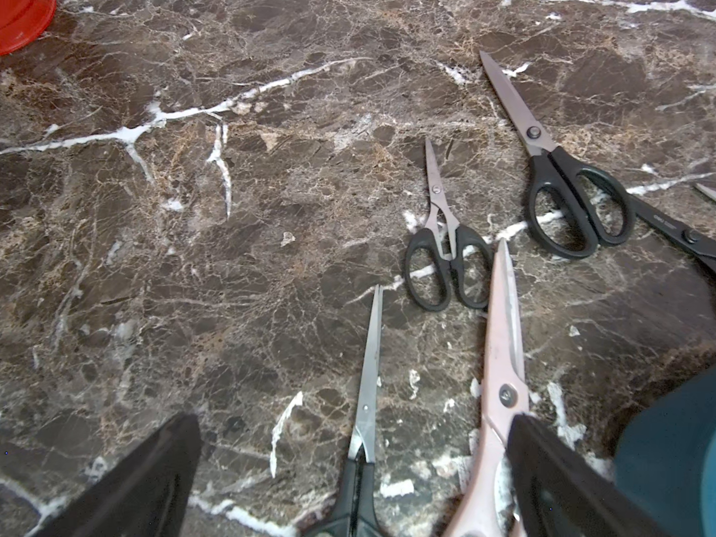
The top black-handled scissors at x=557, y=168, left or right of the fingertips, and how much? Roughly is fine. Tell me briefly.
I'd say 143 millimeters to the right.
How far ahead of your fingertips is the top black-handled scissors at x=557, y=168, counting only the way the gripper faces? Roughly is fine. Tell me briefly.
Close to 168 millimeters.
Measure how far the top black-handled scissors at x=557, y=168 sits above or below the gripper's centerline in the wrist view. Roughly is fine. Tell me briefly.
Estimate: 26 millimeters up.
